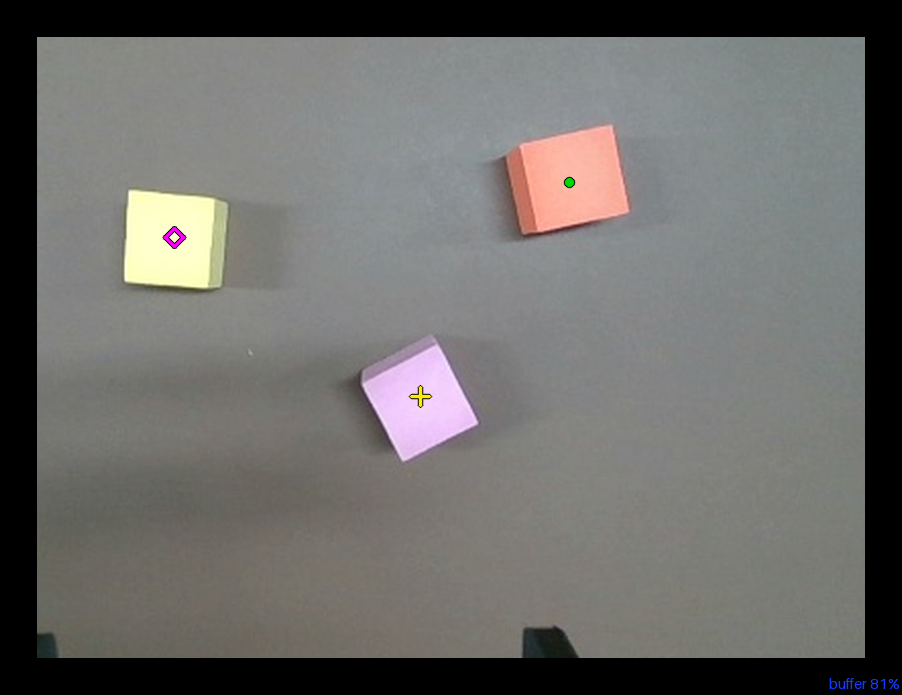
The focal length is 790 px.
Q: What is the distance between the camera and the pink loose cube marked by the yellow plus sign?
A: approximately 537mm
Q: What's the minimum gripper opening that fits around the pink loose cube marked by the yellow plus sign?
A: approximately 61mm
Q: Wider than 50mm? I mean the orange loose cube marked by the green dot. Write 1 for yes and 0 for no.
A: 1
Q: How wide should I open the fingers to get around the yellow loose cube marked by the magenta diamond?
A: approximately 67mm
